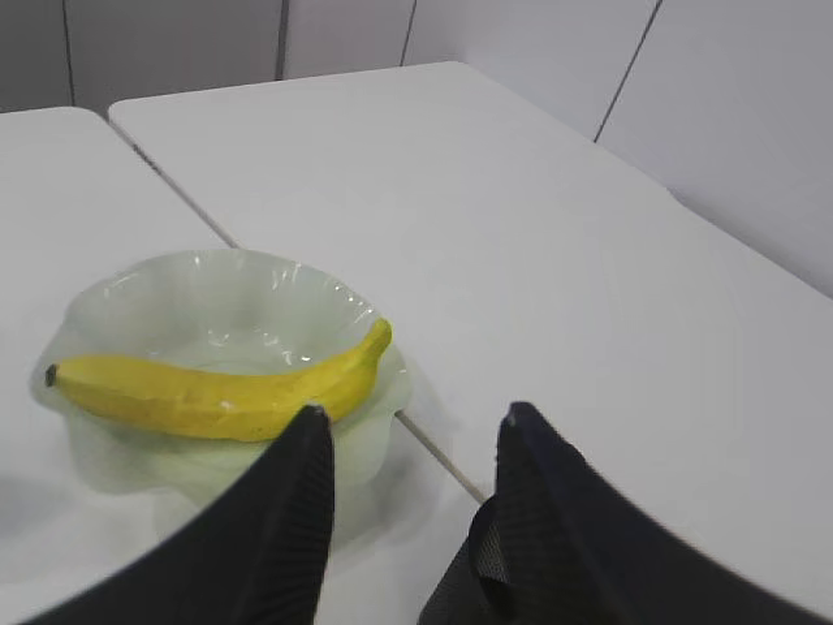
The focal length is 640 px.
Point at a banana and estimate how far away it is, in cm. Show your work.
Position in the image: (208, 392)
Opposite edges: (86, 410), (376, 373)
Size in pixels = √((376 - 86)² + (410 - 373)²) = 292 px
Actual size ≈ 16.9 cm
Distance = focal length × actual size / size in pixels = 640 × 16.9 / 292 = 37.0 cm
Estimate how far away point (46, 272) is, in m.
0.492
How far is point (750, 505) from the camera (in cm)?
49.0
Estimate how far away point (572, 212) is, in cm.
77.9
